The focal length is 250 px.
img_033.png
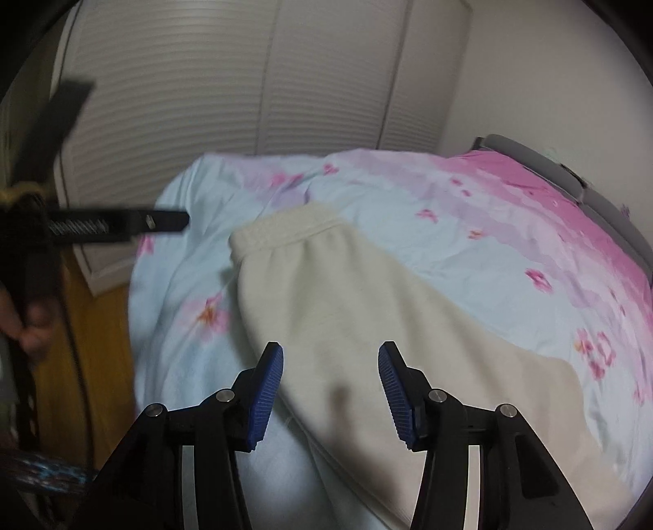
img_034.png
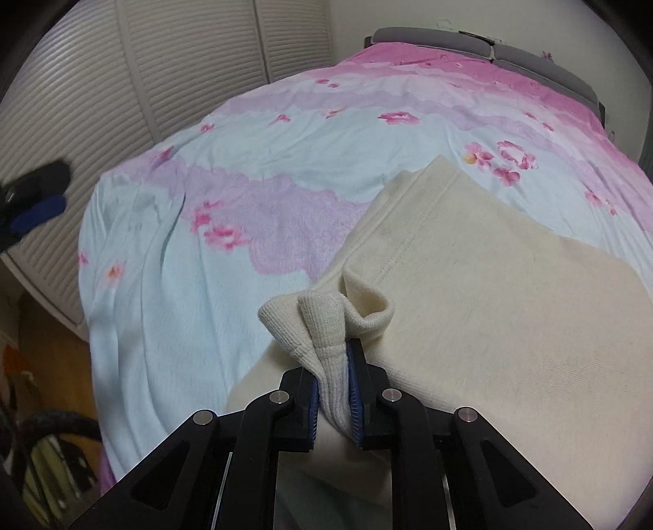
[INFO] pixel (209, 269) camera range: 194mm
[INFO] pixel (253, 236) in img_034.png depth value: 236mm
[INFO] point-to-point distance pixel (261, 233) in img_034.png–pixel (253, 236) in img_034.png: 8mm
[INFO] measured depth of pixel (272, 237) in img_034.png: 235mm
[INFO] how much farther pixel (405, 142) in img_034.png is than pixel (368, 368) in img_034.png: 196mm
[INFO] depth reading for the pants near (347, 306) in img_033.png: 214mm
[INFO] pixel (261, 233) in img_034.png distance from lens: 238mm
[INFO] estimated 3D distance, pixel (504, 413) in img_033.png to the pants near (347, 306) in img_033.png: 159mm
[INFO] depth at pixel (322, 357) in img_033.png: 172mm
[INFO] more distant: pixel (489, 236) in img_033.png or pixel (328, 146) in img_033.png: pixel (328, 146) in img_033.png
